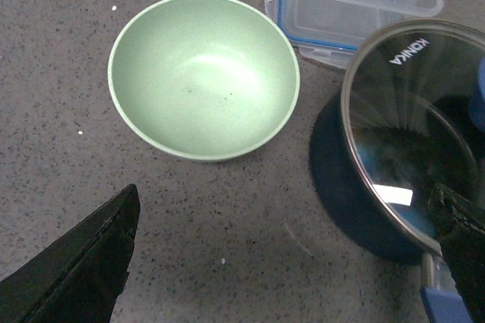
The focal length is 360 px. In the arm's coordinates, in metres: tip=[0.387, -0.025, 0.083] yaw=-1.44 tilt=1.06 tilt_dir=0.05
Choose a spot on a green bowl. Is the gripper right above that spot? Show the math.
Green bowl: pixel (203, 70)
Going straight down, the gripper lands at: (222, 269)
Gap right in the image ~ -0.026 m
Gap up in the image ~ 0.154 m
Image right, in the arm's axes = (cos(yaw), sin(yaw)) = (cos(-1.44), sin(-1.44)) = (0.130, -0.991)
Image up, in the arm's axes = (-sin(yaw), cos(yaw)) = (0.991, 0.130)
Move = gap right * image right + gap up * image up = -0.026 * (0.130, -0.991) + 0.154 * (0.991, 0.130) = (0.149, 0.046) m
Target = tip + move = (0.387, -0.025) + (0.149, 0.046) = (0.536, 0.021) m
Distance to move = sqrt(0.149**2 + 0.046**2) = 0.156 m
Lined up (within 0.02 m)? 0.156 >= 0.02, so no
